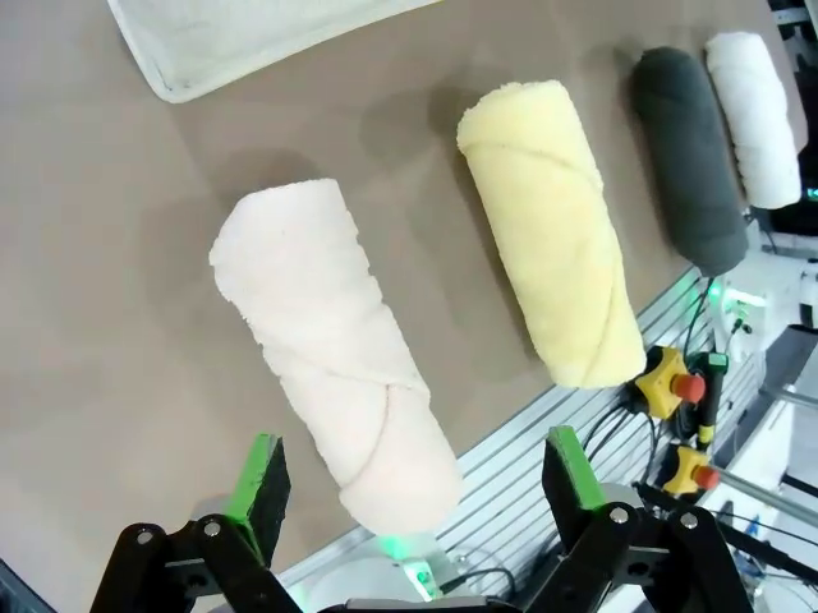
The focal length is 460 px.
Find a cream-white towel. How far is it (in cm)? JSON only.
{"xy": [321, 331], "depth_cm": 22.1}
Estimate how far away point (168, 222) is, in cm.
24.3
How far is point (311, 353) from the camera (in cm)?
22.0
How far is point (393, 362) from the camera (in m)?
0.245
